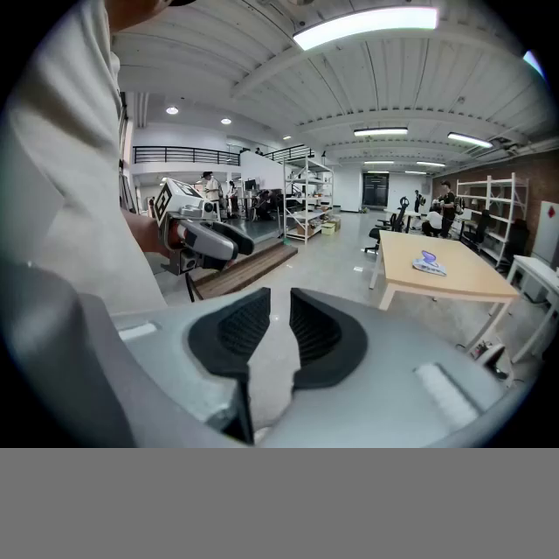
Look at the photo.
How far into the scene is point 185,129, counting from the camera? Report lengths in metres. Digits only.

5.31

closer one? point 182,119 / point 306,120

point 306,120

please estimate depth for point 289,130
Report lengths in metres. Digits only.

3.11

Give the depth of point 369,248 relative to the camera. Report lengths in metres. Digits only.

2.52

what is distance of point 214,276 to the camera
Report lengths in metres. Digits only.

1.70

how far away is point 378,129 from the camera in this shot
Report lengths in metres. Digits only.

2.11

